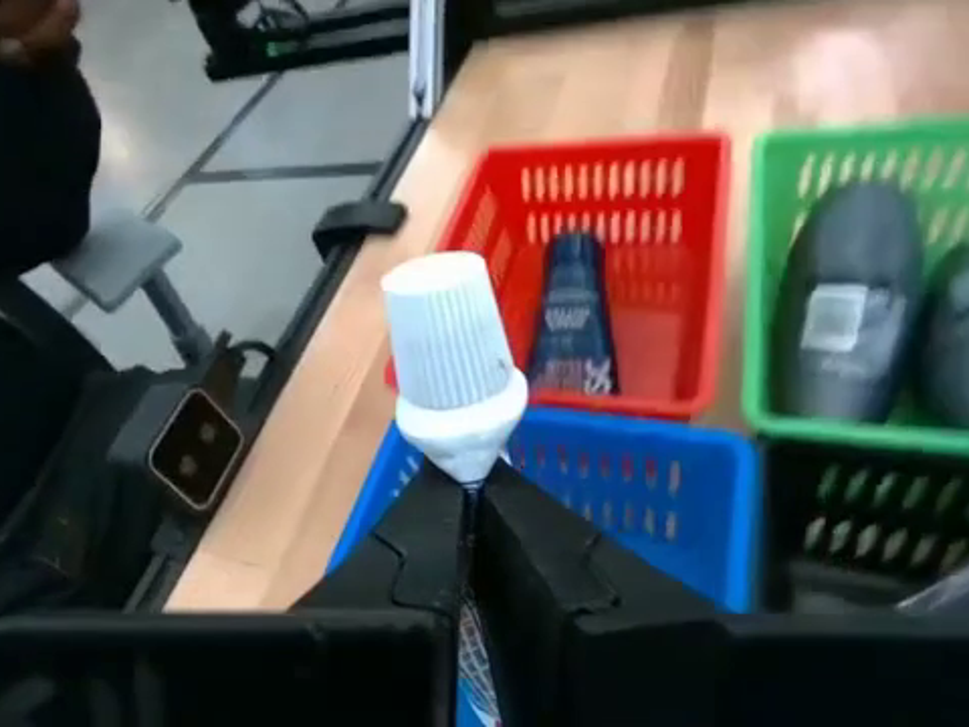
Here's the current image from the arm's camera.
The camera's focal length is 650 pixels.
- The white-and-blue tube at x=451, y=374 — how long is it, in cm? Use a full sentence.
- The span of the white-and-blue tube at x=451, y=374 along its longest direction is 3.4cm.
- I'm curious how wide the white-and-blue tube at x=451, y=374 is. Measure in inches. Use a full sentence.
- Measured across, the white-and-blue tube at x=451, y=374 comes to 0.7in.
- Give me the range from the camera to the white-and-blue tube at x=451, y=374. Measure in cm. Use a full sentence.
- The depth of the white-and-blue tube at x=451, y=374 is 9.0cm.
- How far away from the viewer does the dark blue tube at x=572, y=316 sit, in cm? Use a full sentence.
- The dark blue tube at x=572, y=316 lies at roughly 28.0cm from the camera.
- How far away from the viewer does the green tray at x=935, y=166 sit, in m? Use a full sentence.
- The distance between the lens and the green tray at x=935, y=166 is 0.251m.
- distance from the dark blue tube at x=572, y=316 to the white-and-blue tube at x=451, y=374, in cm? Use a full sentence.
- The white-and-blue tube at x=451, y=374 lies at a distance from the dark blue tube at x=572, y=316 of about 20.3cm.
